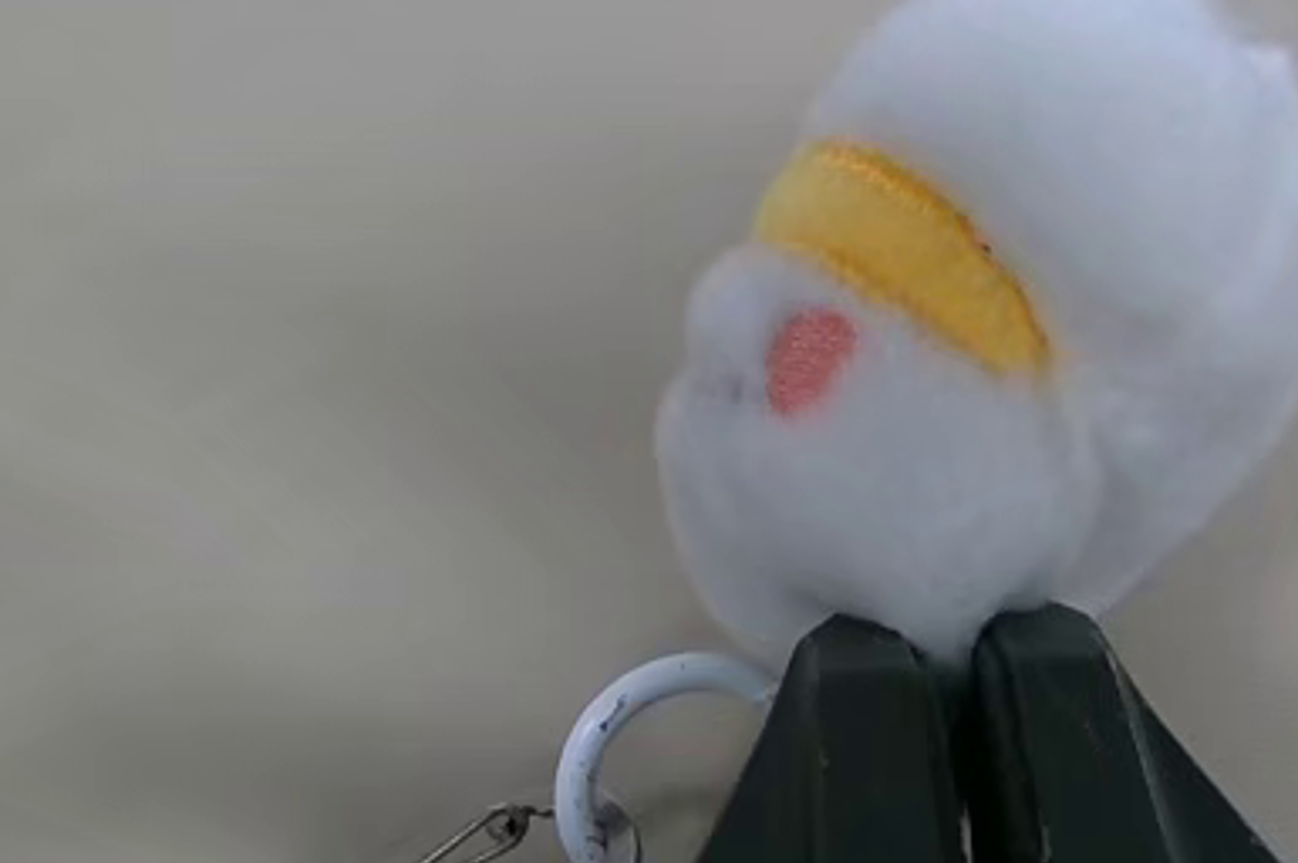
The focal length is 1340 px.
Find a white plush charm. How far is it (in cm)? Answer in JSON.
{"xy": [1040, 294], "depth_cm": 8.8}
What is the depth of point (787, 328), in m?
0.09
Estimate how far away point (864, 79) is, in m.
0.09
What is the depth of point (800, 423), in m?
0.09
